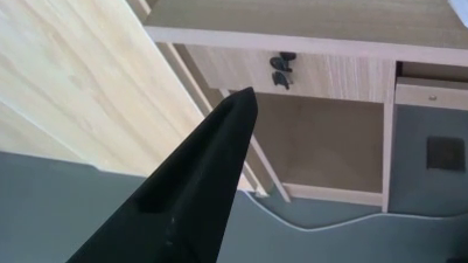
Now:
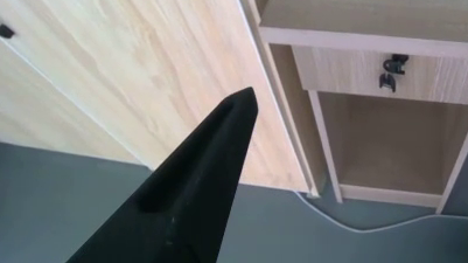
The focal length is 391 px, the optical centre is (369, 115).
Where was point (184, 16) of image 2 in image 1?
[80, 16]
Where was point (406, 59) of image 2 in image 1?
[294, 56]
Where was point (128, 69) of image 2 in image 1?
[45, 69]
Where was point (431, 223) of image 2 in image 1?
[379, 222]
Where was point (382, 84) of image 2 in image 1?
[276, 82]
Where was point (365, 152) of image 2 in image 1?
[310, 151]
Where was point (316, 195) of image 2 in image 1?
[265, 194]
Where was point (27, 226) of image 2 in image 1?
out of view
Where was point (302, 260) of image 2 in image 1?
[247, 258]
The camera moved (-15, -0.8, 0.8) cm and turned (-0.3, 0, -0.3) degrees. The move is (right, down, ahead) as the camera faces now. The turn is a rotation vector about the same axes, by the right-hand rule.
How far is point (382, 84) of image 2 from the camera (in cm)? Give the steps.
Match in image 1: (276, 82)
Lens distortion: small
Without the rotation = (276, 82) rotated by (0.3, 0, 0.3) degrees = (276, 79)
Disparity in x = 276 − 382 = -106 px
Pixels from centre = 276 − 369 = -93 px
Depth = (focal length × move right − pixels from centre × move ahead) ÷ disparity = (391 × (-15) − (-93) × 0.8) ÷ (-106) = (-5865 − (-74.4)) ÷ (-106) = -5790.6 ÷ (-106) = 54.6 cm
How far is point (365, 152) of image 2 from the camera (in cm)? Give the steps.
Match in image 1: (310, 151)
Lens distortion: small
Without the rotation = (310, 151) rotated by (0.3, 0, 0.3) degrees = (310, 149)
Disparity in x = 310 − 365 = -55 px
Pixels from centre = 310 − 369 = -59 px
Depth = (focal length × move right − pixels from centre × move ahead) ÷ disparity = (391 × (-15) − (-59) × 0.8) ÷ (-55) = (-5865 − (-47.2)) ÷ (-55) = -5817.8 ÷ (-55) = 105.8 cm
